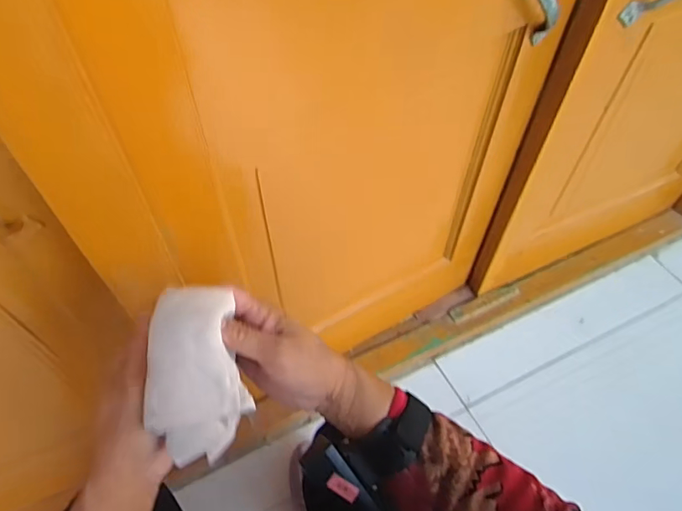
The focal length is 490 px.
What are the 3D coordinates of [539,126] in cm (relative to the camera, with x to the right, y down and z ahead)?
(30.4, -20.0, 79.4)

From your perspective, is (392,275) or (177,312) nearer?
(177,312)

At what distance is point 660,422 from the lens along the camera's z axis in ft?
4.783

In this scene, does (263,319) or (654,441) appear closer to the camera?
(263,319)

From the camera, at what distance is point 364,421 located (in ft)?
1.253

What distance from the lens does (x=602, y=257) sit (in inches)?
49.54

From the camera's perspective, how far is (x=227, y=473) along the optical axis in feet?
3.172

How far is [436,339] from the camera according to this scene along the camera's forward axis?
1.118m

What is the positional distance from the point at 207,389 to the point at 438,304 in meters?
0.902

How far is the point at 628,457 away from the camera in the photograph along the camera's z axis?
155.5 cm

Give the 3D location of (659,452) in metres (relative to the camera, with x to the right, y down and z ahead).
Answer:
(0.894, 0.561, 1.487)

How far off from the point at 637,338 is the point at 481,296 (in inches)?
19.53

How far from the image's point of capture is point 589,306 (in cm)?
122.4

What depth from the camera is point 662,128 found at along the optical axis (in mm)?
1155

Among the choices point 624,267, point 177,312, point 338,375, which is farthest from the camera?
point 624,267

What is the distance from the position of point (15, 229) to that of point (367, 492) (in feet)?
1.239

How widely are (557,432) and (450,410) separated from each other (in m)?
0.787

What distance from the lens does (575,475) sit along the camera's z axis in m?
1.666

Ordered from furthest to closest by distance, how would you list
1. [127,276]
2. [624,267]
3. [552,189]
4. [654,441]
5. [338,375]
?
[654,441] > [624,267] > [552,189] > [127,276] > [338,375]

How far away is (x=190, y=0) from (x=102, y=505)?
2.136 ft

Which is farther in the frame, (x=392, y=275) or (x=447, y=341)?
(x=447, y=341)

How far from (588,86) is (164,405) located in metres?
0.820

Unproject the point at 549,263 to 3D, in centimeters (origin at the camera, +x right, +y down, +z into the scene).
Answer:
(48.1, 1.9, 119.7)
